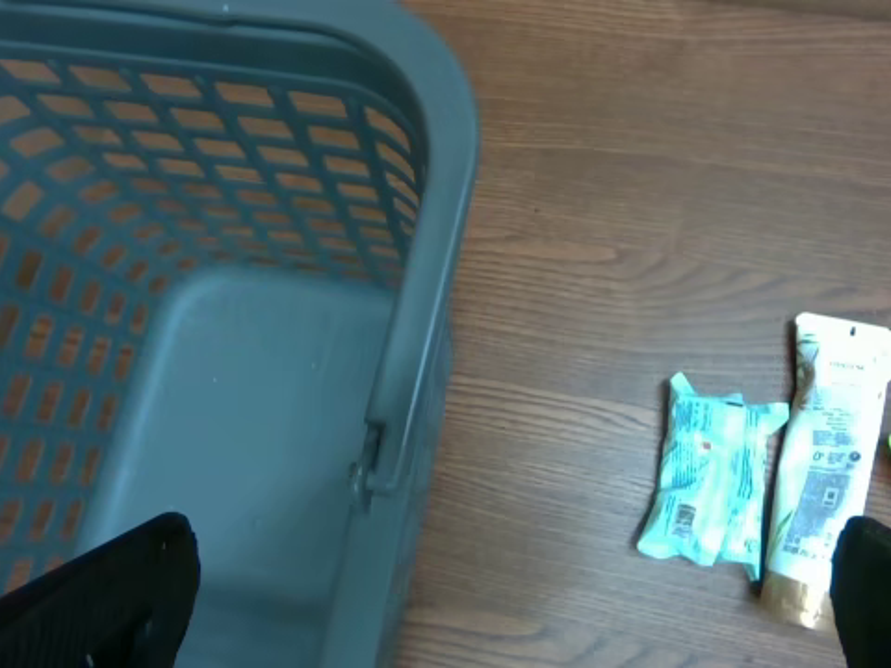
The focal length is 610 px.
<question>How far in front of the end effector tip, along its axis, is the grey plastic lattice basket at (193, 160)? I need it in inches.</question>
<answer>about 10.2 in</answer>
<question>With depth held fixed, what translation aligns the gripper with the grey plastic lattice basket? I need it in inches.</question>
<answer>6.6 in left, then 0.6 in up</answer>
<question>distance from fingertips to the teal packet at (710, 501)? I need it in inches.</question>
<answer>about 13.5 in</answer>
